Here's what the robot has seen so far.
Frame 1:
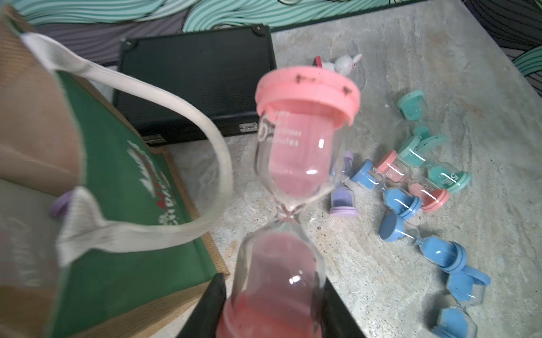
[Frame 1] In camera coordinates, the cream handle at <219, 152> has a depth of one hundred ninety millimetres.
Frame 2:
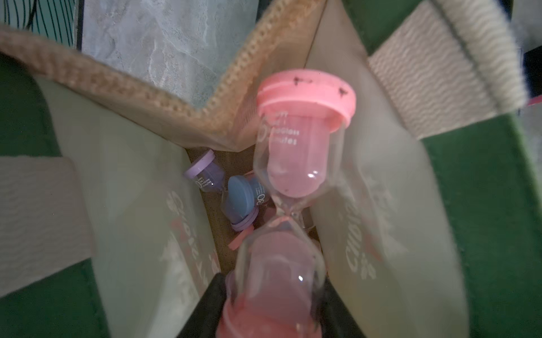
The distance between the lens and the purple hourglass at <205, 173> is two hundred thirty-seven millimetres.
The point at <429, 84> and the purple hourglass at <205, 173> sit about two hundred nineteen millimetres from each other.
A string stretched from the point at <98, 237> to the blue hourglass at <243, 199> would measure one hundred twenty-seven millimetres.
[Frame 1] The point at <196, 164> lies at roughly three hundred fifty-nine millimetres from the camera.
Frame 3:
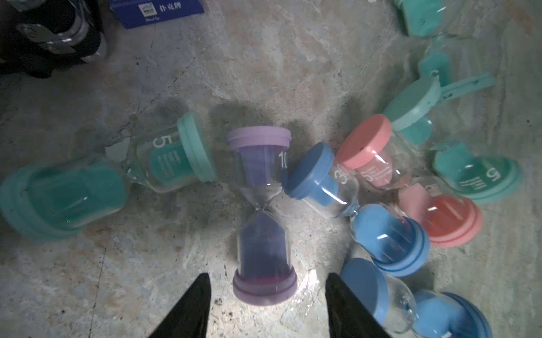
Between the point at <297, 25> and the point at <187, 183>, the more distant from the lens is the point at <297, 25>.
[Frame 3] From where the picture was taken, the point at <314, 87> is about one hundred sixty-seven millimetres away.
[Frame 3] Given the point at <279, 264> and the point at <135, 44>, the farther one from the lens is the point at <135, 44>.
